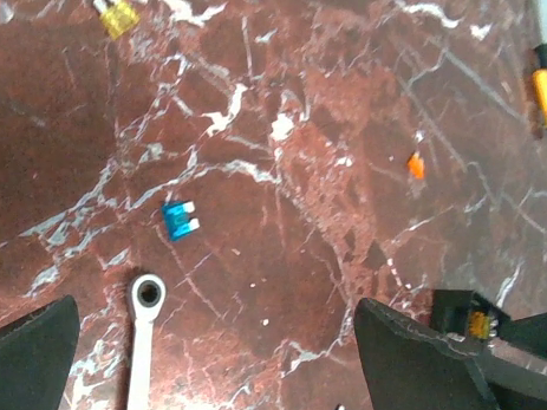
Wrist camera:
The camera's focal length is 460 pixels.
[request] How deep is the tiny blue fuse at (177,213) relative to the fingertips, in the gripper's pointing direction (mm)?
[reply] 83 mm.
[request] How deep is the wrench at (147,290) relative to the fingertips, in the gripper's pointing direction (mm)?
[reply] 47 mm.
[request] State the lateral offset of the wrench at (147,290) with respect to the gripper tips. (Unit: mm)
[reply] 28 mm to the left, more or less.
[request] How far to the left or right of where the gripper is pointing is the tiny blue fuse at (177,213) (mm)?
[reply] For the tiny blue fuse at (177,213): 14 mm to the left.
